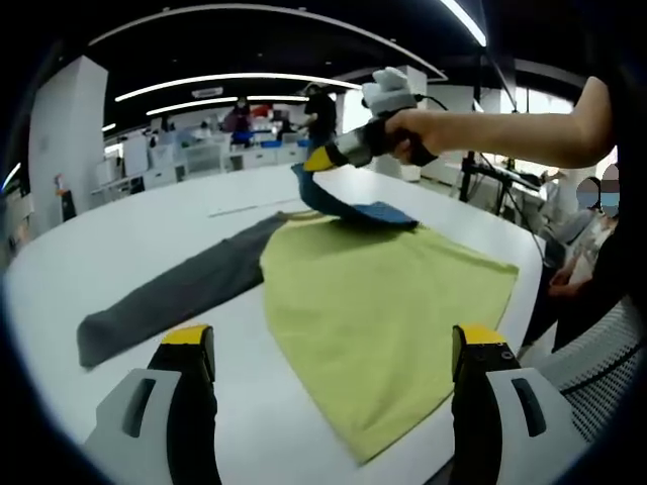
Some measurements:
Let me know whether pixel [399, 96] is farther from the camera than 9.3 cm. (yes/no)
yes

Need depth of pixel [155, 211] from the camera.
Somewhere near 48.1 cm.

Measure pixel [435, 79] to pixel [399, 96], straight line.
About 551.0 cm, straight-line.

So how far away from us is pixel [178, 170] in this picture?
172.8 cm.

